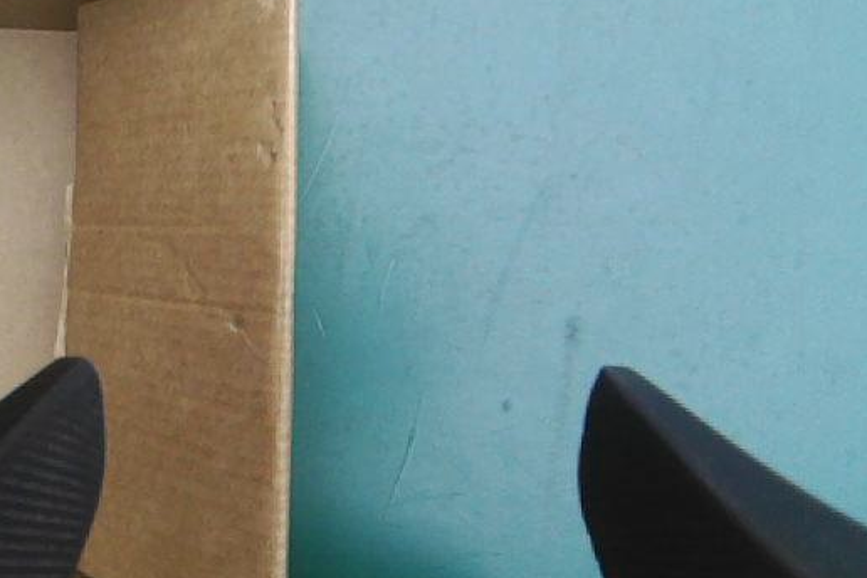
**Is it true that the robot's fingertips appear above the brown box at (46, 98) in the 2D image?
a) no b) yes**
a

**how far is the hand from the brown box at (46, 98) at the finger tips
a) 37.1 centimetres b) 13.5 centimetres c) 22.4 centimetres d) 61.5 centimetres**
c

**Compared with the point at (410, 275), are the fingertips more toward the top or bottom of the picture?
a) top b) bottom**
b

